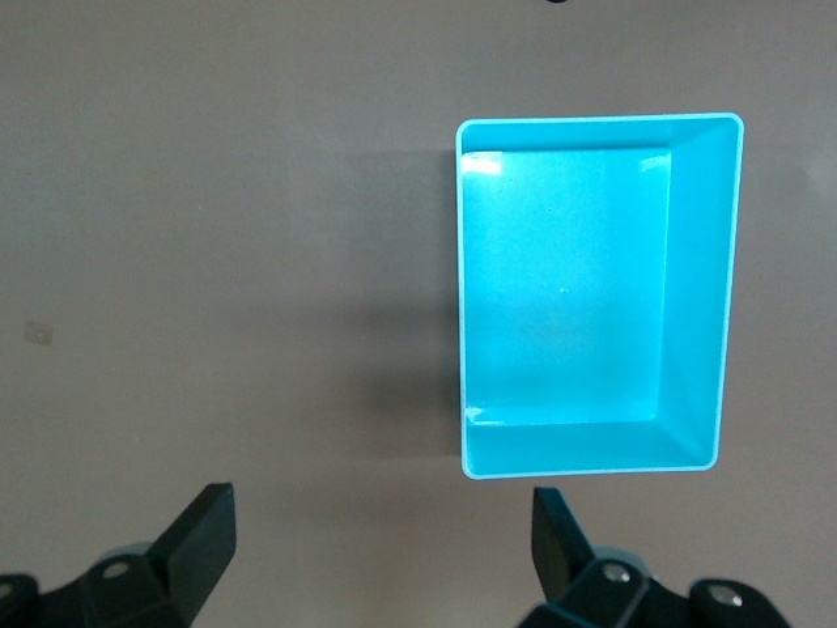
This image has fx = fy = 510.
The box located at 701,287 is at a depth of 47.6 cm.
Depth aside, aligning with the box located at 701,287 needs a move of 27.8 cm right and 5.0 cm up.
